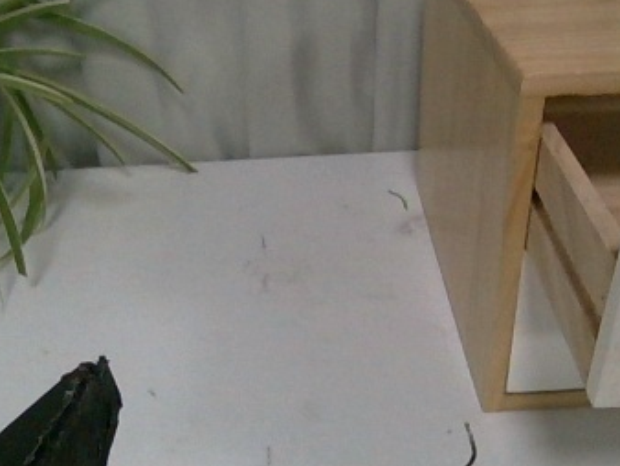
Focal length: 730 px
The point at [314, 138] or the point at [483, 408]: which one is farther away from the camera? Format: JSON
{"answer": "point at [314, 138]"}
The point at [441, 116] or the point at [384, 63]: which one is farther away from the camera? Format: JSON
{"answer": "point at [384, 63]"}
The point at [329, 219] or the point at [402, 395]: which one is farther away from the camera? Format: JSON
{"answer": "point at [329, 219]"}
